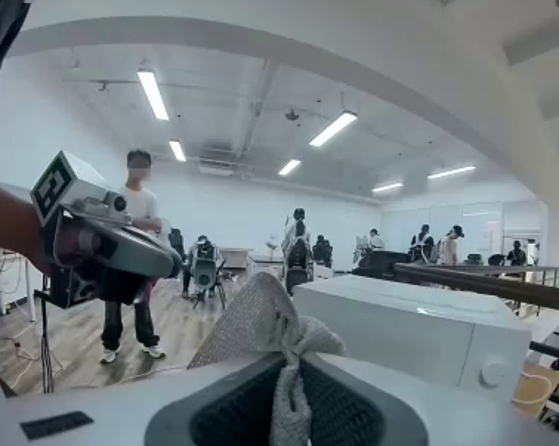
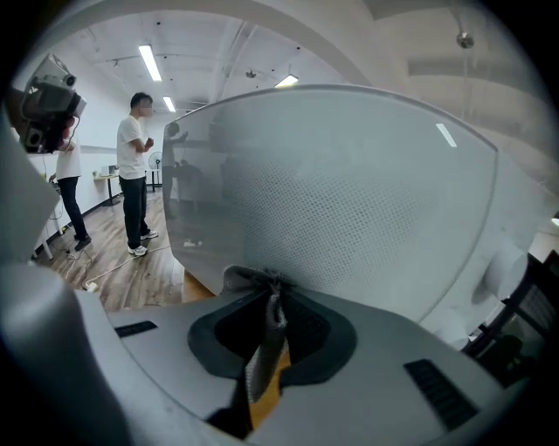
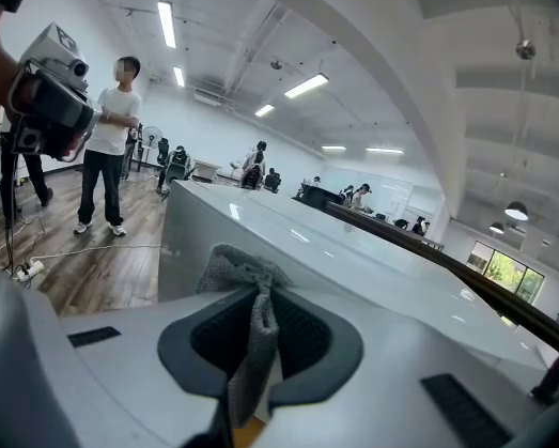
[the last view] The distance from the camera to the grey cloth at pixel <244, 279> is 0.1 meters.
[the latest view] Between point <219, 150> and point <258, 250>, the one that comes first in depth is point <258, 250>.
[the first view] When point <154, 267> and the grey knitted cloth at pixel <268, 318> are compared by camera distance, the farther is point <154, 267>.
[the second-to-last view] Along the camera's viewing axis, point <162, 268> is 1.0 meters out.
